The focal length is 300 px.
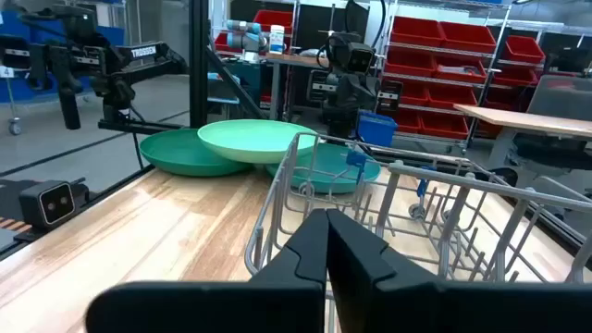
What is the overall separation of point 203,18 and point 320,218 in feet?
2.38

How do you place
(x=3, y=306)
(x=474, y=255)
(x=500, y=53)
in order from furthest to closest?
(x=500, y=53)
(x=474, y=255)
(x=3, y=306)

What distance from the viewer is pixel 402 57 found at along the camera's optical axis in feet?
11.31

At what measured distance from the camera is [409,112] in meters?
3.61

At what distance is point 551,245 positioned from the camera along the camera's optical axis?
474 millimetres

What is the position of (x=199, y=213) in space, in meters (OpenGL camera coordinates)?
(-0.151, -0.069, -0.454)

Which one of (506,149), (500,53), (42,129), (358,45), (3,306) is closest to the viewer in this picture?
(3,306)

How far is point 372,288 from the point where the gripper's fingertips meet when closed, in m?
0.05

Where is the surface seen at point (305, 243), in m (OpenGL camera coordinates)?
(0.002, -0.019, -0.074)

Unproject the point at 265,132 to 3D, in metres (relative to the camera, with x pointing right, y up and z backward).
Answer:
(-0.071, 0.076, -0.643)

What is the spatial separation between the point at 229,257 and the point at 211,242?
4.0 cm

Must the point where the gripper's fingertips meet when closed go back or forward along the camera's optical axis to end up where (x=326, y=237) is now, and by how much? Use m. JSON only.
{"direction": "back", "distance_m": 0.029}

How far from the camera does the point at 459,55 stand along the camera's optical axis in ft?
11.19

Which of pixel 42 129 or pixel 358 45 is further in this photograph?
pixel 42 129

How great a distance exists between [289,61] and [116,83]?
188.4cm

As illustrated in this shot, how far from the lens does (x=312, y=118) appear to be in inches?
134.56

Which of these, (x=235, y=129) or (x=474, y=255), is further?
(x=235, y=129)

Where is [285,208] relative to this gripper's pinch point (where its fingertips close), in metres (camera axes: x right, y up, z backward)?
(-0.031, -0.048, -0.382)

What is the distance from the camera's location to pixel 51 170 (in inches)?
91.17

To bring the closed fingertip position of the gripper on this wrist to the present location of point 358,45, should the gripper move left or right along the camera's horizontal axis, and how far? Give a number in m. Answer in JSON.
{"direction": "right", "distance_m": 0.106}

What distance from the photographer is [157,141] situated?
610 mm

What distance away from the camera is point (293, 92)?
3426mm

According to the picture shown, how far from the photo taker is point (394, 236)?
45.3 centimetres

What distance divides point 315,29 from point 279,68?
5.229 ft

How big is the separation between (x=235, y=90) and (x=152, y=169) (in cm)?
27.9

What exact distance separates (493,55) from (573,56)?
1.30 m

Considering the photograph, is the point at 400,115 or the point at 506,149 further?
the point at 400,115
